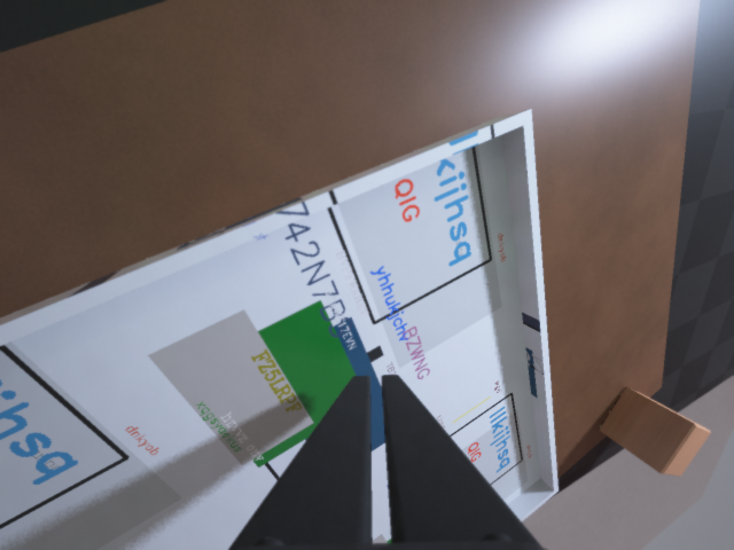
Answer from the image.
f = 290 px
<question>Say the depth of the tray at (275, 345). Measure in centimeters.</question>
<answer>11.1 centimeters</answer>
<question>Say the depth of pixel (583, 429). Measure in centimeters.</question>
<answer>23.8 centimeters</answer>
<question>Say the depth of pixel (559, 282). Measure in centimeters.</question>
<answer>17.0 centimeters</answer>
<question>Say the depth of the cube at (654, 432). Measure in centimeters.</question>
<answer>22.1 centimeters</answer>
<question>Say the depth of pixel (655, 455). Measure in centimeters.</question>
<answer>21.6 centimeters</answer>
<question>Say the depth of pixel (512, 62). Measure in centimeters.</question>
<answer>11.7 centimeters</answer>
